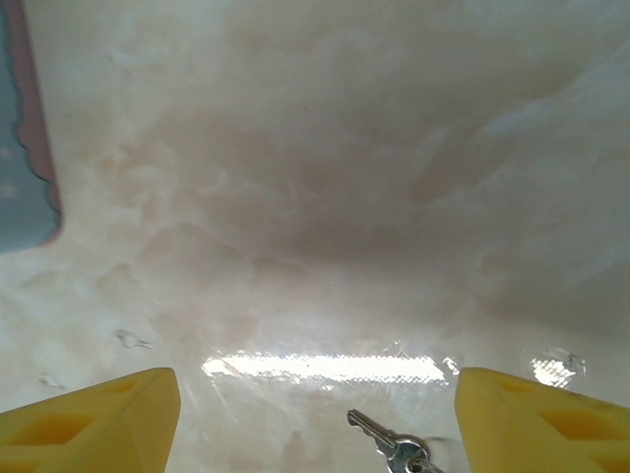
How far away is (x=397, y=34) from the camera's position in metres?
0.106

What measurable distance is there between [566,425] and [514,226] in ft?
0.172

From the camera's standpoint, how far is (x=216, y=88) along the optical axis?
0.123 metres

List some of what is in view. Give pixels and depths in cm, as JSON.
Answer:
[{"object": "pale marbled counter", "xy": [325, 197], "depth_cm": 12.0}, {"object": "tiny thin metal key", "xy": [389, 446], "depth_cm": 12.9}]

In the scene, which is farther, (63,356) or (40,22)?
(63,356)

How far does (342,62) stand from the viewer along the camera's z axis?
4.39 inches

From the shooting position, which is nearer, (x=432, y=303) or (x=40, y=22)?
(x=432, y=303)

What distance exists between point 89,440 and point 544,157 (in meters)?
0.118

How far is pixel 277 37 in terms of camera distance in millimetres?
115

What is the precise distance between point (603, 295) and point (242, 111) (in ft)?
0.383

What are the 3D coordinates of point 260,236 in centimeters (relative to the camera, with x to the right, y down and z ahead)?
(-1.8, -0.2, 12.8)

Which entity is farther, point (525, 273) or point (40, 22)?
point (40, 22)

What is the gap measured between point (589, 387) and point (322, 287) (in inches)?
3.22

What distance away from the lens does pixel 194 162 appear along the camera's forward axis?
0.427 feet

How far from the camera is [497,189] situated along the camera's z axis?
0.106 m

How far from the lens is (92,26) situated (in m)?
0.132

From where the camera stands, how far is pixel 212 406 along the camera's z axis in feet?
0.480

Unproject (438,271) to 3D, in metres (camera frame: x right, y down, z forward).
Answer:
(0.037, 0.009, 0.115)
